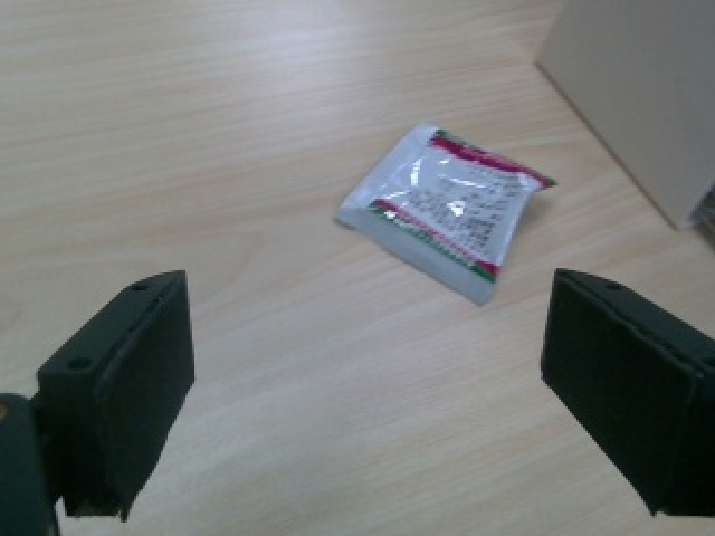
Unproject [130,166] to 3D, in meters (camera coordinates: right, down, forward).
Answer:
(-0.099, -0.044, 0.203)

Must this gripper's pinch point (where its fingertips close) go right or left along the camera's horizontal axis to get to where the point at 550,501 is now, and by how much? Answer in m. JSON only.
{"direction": "right", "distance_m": 0.062}

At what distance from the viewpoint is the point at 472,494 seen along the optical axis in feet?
0.526

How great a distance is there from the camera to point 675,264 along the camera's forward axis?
22.5 centimetres

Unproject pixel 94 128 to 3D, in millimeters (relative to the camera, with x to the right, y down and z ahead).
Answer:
(-119, -63, 210)

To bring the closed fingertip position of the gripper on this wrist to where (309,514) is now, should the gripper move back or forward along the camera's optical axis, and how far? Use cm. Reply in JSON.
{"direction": "forward", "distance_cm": 3.5}

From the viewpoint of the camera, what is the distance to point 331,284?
190 mm

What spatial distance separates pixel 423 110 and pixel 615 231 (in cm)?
10.7

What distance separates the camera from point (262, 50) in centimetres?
25.5

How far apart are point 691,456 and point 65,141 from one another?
234 mm

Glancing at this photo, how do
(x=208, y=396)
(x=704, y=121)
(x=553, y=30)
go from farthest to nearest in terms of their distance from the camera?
(x=553, y=30) → (x=704, y=121) → (x=208, y=396)

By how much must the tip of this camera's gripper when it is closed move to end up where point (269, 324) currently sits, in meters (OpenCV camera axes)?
(-0.033, 0.013, 0.063)

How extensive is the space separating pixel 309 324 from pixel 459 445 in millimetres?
67

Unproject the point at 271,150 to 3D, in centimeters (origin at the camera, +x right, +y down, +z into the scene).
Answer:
(-4.0, -5.4, 22.0)

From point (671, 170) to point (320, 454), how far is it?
198mm

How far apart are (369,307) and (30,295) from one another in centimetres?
12.5

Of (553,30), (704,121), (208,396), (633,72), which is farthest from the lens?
(553,30)

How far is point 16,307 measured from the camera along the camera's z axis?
16.3 centimetres

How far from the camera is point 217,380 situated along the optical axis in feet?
0.536

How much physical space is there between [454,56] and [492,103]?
4.0 centimetres

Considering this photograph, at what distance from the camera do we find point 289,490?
15.1 centimetres

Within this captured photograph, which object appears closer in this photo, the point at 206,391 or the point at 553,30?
the point at 206,391

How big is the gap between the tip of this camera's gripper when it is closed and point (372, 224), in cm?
9.3

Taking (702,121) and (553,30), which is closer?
(702,121)

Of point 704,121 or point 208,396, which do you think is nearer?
point 208,396

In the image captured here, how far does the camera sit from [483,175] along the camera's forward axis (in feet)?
0.711

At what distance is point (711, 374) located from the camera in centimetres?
6.6
